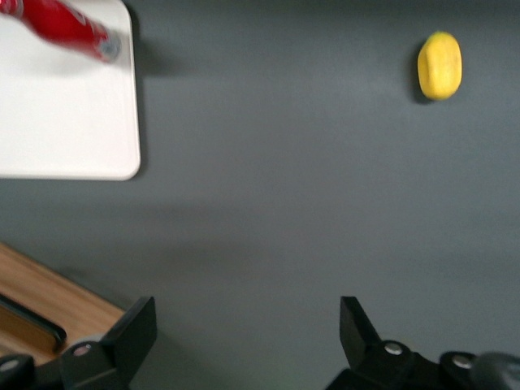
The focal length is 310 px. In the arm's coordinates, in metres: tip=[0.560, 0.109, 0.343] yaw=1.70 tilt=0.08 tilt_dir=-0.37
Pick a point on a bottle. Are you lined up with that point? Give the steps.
Bottle: at (58, 23)
Going straight down, the gripper lands at: (267, 185)
Gap right in the picture ~ -0.219 m
Gap up in the picture ~ 0.204 m
Picture right, in the arm's axes = (cos(yaw), sin(yaw)) = (cos(1.70), sin(1.70)) = (-0.129, 0.992)
Picture up, in the arm's axes = (-sin(yaw), cos(yaw)) = (-0.992, -0.129)
Move = gap right * picture right + gap up * picture up = -0.219 * (-0.129, 0.992) + 0.204 * (-0.992, -0.129) = (-0.174, -0.244) m
Goal = tip + move = (0.560, 0.109) + (-0.174, -0.244) = (0.386, -0.135) m
Distance to move = sqrt((-0.174)**2 + (-0.244)**2) = 0.300 m
Lined up (within 0.02 m)? 0.300 >= 0.02, so no
